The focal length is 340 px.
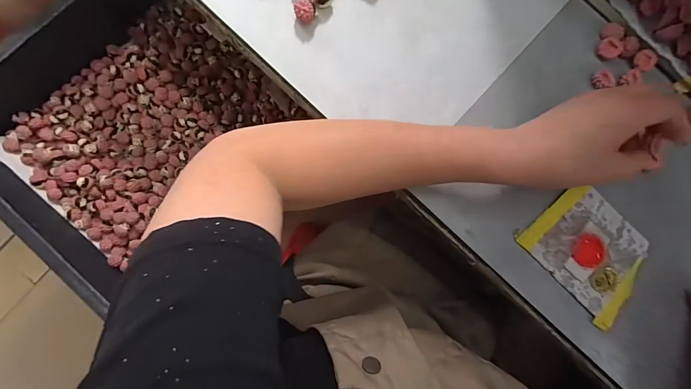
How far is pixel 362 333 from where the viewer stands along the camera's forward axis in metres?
0.26

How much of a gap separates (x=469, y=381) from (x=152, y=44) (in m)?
0.65

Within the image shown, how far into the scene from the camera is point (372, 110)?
0.32 m

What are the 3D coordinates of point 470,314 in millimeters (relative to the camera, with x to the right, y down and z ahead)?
(149, 142, 410)

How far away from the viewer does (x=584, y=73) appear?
34.1 centimetres

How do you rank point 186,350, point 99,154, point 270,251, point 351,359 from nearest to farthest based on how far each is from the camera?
point 186,350, point 270,251, point 351,359, point 99,154

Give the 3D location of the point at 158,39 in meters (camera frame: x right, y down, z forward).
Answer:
(-0.311, -0.258, 0.574)

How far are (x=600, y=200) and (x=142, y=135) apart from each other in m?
0.64

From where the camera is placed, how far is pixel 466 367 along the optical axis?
0.29 m

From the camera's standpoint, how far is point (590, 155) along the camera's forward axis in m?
0.24

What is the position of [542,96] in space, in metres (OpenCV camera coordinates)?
(0.201, -0.100, 0.352)

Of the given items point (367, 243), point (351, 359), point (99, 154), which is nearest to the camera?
point (351, 359)

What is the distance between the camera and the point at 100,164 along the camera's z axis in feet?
1.85

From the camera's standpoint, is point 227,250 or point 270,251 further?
point 270,251

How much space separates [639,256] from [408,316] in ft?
0.72

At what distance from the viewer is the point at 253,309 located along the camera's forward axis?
0.550 ft

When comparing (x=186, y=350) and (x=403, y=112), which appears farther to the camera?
(x=403, y=112)

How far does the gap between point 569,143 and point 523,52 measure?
0.14 meters

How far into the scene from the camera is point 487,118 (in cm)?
32.9

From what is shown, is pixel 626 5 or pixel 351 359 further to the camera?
pixel 626 5

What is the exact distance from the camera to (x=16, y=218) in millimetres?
473

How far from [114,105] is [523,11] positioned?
61.3 centimetres

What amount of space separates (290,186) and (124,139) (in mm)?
489
